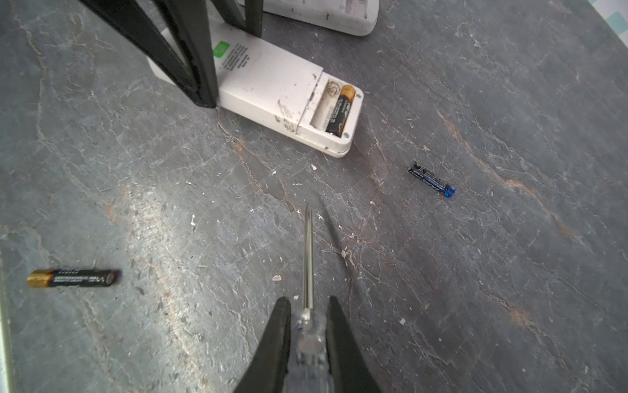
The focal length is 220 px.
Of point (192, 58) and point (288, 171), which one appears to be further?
point (288, 171)

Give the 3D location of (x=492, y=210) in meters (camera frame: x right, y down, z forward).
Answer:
(0.173, 0.020, 0.206)

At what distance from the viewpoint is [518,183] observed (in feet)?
0.717

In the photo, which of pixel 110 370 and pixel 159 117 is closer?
pixel 110 370

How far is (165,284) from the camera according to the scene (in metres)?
0.153

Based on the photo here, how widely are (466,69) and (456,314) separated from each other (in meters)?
0.241

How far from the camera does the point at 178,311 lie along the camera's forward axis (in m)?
0.150

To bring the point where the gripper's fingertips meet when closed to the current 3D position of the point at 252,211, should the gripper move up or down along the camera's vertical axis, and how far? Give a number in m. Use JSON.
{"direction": "up", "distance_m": 0.033}

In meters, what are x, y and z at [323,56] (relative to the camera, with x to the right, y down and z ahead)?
(0.015, -0.126, 0.226)

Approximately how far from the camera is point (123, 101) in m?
0.183

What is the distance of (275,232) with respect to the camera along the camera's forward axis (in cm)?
17.3

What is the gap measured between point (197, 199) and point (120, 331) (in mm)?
91

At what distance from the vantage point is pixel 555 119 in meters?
0.249

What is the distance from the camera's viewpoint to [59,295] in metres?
0.143

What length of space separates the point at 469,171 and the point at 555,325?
0.136m

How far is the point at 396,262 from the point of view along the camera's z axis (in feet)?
0.592

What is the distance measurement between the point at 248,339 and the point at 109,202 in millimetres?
137

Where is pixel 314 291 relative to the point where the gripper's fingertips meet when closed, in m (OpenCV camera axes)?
(0.005, 0.023, 0.071)

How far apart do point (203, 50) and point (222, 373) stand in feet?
0.592

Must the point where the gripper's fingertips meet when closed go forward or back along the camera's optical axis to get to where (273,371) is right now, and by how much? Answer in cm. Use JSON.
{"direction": "back", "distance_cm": 3.9}

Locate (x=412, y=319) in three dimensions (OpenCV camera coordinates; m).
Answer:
(0.081, 0.096, 0.171)

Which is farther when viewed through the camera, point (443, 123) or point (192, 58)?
point (443, 123)

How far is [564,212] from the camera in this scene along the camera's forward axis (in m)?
0.217

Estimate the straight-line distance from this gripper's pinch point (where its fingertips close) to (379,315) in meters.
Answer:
0.100

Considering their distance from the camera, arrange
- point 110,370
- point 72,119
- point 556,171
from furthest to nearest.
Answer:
1. point 556,171
2. point 72,119
3. point 110,370

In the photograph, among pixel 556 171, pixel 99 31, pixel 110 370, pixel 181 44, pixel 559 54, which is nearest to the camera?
pixel 181 44
